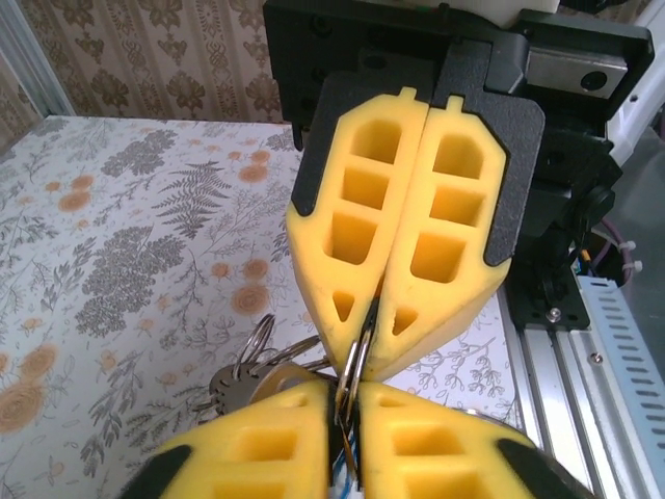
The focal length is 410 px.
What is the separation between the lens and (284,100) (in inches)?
5.24

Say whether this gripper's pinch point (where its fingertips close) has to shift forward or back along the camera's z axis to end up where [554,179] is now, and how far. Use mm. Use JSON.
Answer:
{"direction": "forward", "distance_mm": 36}

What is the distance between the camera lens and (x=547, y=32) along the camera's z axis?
10.5 cm

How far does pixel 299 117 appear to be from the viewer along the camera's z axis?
138 mm

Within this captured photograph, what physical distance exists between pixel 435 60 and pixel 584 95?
0.142 feet

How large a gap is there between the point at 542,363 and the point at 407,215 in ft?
1.134

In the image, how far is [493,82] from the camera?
9.6 centimetres

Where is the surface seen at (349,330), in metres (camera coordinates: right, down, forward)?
(0.003, 0.017, 0.087)

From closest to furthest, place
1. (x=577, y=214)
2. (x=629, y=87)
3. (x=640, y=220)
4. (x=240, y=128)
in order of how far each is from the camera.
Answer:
(x=629, y=87), (x=577, y=214), (x=640, y=220), (x=240, y=128)

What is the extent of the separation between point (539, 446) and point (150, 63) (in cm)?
74.9

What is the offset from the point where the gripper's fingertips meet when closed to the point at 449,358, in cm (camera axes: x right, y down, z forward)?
(10.3, 6.5, 27.8)

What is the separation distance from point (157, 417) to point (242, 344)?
93 millimetres

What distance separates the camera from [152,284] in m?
0.437

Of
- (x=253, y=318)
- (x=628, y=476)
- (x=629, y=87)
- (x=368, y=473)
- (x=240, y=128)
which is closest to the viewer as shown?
(x=368, y=473)

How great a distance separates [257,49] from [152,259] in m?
0.374

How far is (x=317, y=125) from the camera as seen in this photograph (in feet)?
0.319

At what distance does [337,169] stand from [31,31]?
809 millimetres

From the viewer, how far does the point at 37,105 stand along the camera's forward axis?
709mm

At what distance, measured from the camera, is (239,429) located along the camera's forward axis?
0.069 m

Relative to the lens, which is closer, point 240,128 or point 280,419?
point 280,419

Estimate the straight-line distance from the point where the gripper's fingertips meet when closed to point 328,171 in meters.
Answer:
0.053

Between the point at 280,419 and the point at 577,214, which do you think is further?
the point at 577,214

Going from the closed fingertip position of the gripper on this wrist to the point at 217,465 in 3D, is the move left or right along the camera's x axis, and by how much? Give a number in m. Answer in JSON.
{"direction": "left", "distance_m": 0.019}

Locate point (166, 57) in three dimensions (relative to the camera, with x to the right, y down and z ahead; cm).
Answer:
(-27.6, -31.4, 65.5)

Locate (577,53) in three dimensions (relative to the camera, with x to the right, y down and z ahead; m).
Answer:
(0.063, -0.051, 0.105)

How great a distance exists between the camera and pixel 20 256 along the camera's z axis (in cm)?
46.8
